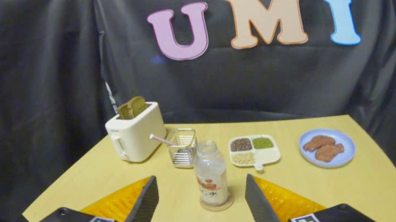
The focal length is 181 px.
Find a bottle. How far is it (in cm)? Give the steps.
Position in the image: (211, 173)
Edges: (195, 176), (227, 172)
Span in pixels = sqrt((227 - 195)^2 + (176 - 172)^2) = 32 px
Physical span: about 5.9 cm
Distance = focal length * physical span / span in pixels = 181 * 5.9 / 32 = 33.4 cm
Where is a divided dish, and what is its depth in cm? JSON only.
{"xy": [254, 149], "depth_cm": 54.4}
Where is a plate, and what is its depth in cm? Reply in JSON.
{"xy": [326, 147], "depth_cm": 46.3}
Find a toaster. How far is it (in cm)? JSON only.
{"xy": [135, 131], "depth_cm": 55.0}
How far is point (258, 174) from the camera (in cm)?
45.2
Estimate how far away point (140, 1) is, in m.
0.734
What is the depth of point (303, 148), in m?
0.499
